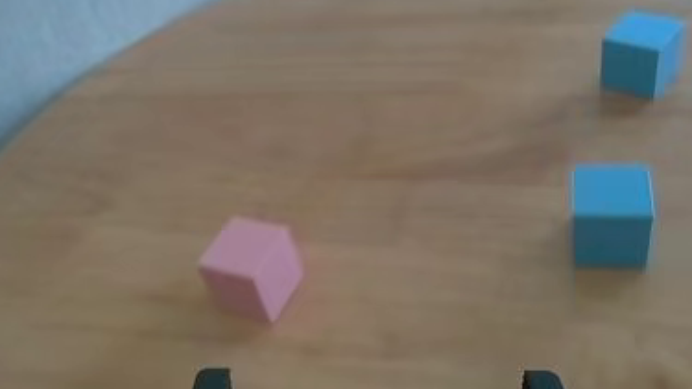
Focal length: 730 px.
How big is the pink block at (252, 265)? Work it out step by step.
True size ≈ 4.5 cm
Endpoints: (225, 309), (279, 225)
Size in the image = sqrt((279 - 225)^2 + (309 - 225)^2) = 100 px
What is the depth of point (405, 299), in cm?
30.9
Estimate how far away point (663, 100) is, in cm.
37.3
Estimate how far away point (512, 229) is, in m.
0.327
